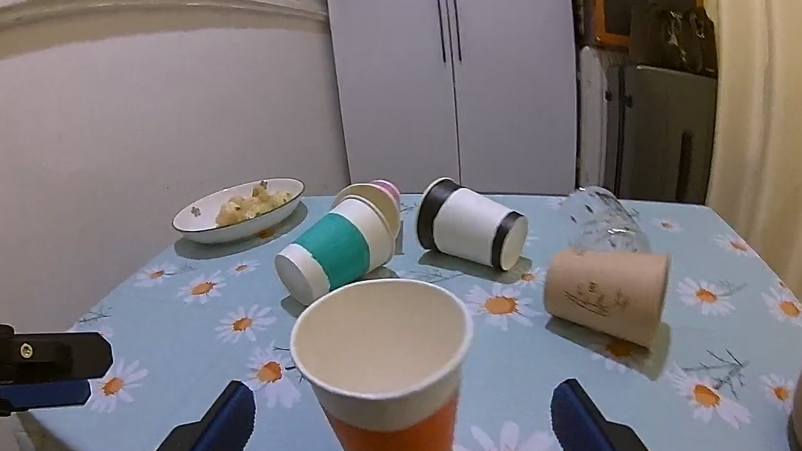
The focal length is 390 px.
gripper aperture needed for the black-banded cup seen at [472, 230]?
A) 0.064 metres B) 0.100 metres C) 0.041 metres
A

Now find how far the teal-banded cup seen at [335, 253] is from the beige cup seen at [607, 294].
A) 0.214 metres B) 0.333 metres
A

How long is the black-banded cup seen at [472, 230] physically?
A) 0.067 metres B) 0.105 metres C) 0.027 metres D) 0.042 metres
B

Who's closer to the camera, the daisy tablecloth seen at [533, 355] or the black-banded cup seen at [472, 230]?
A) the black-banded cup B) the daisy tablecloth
B

